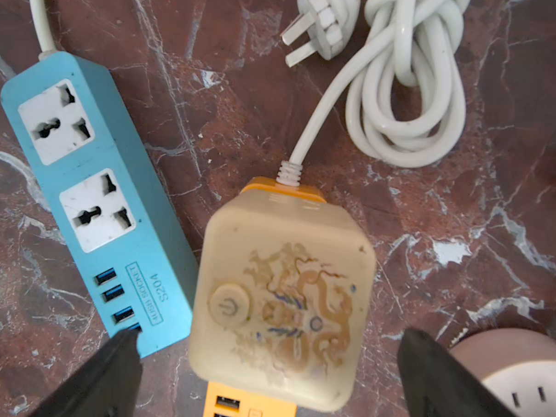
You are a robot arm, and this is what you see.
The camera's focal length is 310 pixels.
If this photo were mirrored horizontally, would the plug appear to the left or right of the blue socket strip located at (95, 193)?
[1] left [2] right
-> 1
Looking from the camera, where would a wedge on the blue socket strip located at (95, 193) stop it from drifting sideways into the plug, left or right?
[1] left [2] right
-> 2
